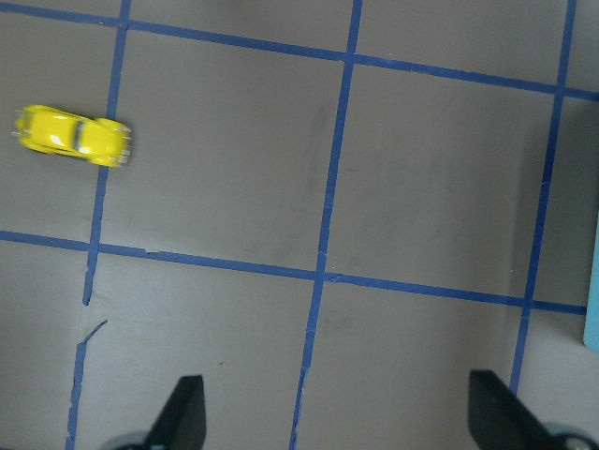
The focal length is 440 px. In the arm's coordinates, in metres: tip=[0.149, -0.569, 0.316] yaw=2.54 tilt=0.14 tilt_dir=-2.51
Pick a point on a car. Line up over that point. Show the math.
Car: pixel (47, 130)
Where the gripper would land: (301, 283)
Gap right in the picture ≈ -0.254 m
Gap up in the picture ≈ 0.165 m
Picture right, in the arm's axes = (cos(yaw), sin(yaw)) = (cos(2.54), sin(2.54)) = (-0.824, 0.566)
Picture up, in the arm's axes = (-sin(yaw), cos(yaw)) = (-0.566, -0.824)
Move = gap right × picture right + gap up × picture up = -0.254 × (-0.824, 0.566) + 0.165 × (-0.566, -0.824) = (0.116, -0.280) m
New position = tip + move = (0.149, -0.569) + (0.116, -0.280) = (0.265, -0.849) m
Distance to move = √(0.116² + (-0.280)²) = 0.303 m
Lined up before moving (within 0.02 m)? 0.303 ≥ 0.02, so no
